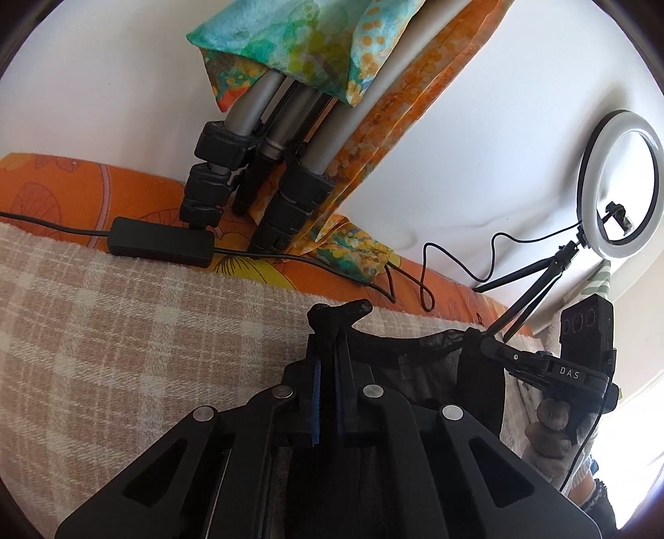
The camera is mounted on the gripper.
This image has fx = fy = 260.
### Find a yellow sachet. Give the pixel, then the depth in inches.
I can't answer that: there isn't a yellow sachet in the photo.

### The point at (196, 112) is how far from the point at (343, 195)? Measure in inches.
4.4 inches

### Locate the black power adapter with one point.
(162, 243)

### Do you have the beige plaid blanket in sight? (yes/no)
yes

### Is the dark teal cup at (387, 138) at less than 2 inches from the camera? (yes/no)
I don't see a dark teal cup.

